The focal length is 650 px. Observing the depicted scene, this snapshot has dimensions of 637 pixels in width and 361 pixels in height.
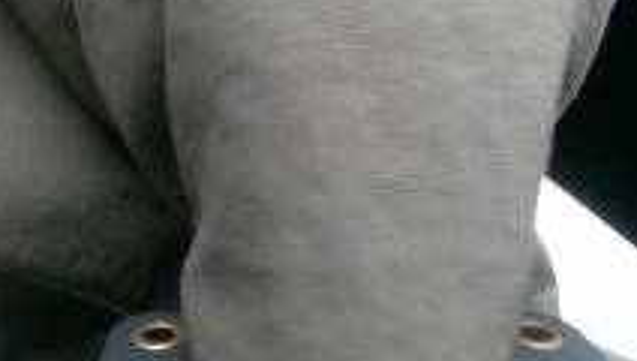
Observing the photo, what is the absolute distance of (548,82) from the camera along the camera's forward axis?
66 millimetres

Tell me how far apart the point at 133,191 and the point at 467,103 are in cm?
5.7

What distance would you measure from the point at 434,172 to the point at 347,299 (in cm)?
1.4

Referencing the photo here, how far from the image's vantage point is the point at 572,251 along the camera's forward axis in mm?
630

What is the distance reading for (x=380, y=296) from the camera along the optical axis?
0.06 m

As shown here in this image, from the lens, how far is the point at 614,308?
0.57m

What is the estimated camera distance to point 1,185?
0.09 m

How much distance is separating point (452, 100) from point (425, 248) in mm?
14

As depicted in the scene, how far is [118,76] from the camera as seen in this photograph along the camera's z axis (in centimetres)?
8.5

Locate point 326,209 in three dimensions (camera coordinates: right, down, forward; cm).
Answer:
(0.0, 0.3, 6.0)

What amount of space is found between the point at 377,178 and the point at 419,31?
14 mm

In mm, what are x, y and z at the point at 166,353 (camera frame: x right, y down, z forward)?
(-18, 21, 76)

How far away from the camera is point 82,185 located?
9.7 cm

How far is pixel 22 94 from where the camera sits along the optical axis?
96 millimetres

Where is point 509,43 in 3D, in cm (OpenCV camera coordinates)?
(1.8, -1.3, 6.4)

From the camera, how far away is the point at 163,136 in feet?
0.29
